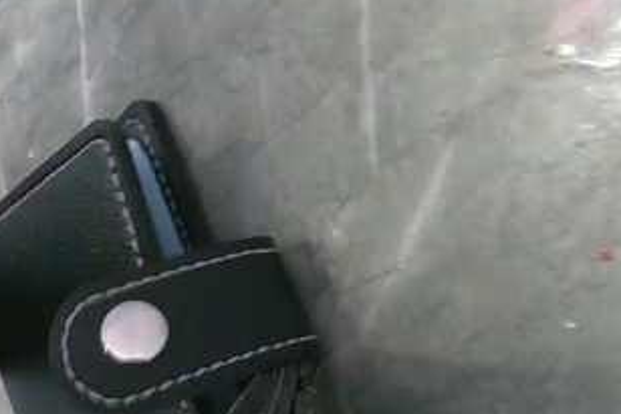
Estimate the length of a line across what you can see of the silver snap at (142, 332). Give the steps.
Actual size ~ 1.1 cm
Edges: (101, 332), (168, 332)
Apparent size = 168 - 101 = 67 px
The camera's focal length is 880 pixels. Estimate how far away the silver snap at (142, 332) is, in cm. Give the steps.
Distance = focal length * actual size / apparent size = 880 * 1.1 / 67 = 14.4 cm
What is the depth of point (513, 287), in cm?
12.5
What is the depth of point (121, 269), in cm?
16.2
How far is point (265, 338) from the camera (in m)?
0.145
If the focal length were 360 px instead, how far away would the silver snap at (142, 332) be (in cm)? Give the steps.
Distance = focal length * actual size / apparent size = 360 * 1.1 / 67 = 5.9 cm
